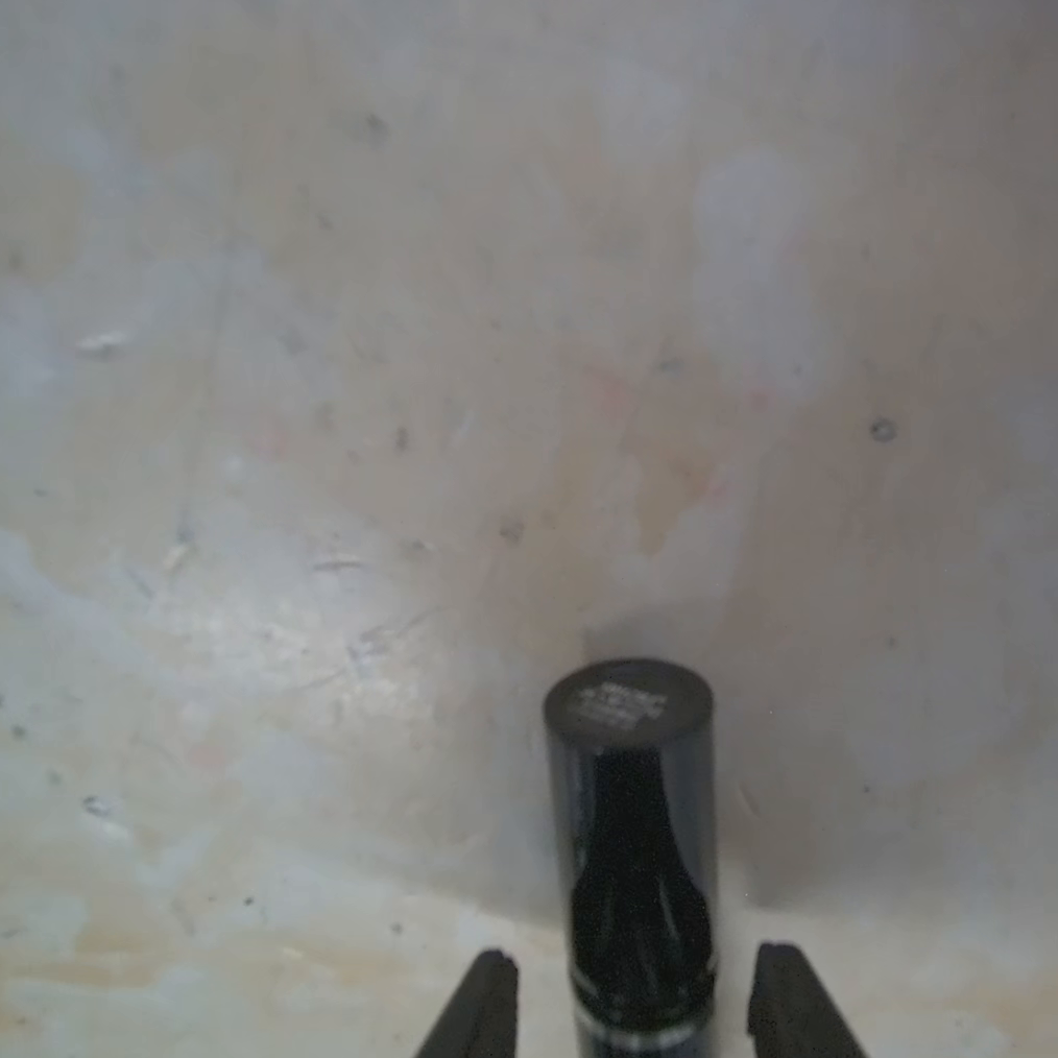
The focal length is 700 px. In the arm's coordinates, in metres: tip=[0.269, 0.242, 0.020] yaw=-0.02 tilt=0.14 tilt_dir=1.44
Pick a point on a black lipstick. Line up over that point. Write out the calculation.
Black lipstick: at (632, 849)
Going straight down, the gripper lands at: (636, 964)
Error right in the image ≈ 0.000 m
Error up in the image ≈ 0.025 m
Image right, in the arm's axes = (cos(yaw), sin(yaw)) = (cos(-0.02), sin(-0.02)) = (1.000, -0.020)
Image up, in the arm's axes = (-sin(yaw), cos(yaw)) = (0.020, 1.000)
Move = error right × image right + error up × image up = 0.000 × (1.000, -0.020) + 0.025 × (0.020, 1.000) = (0.001, 0.025) m
Target = tip + move = (0.269, 0.242) + (0.001, 0.025) = (0.270, 0.267) m
Length of the move = √(0.001² + 0.025²) = 0.025 m
Lined up before the move (within 0.02 m)? 0.025 ≥ 0.02, so no
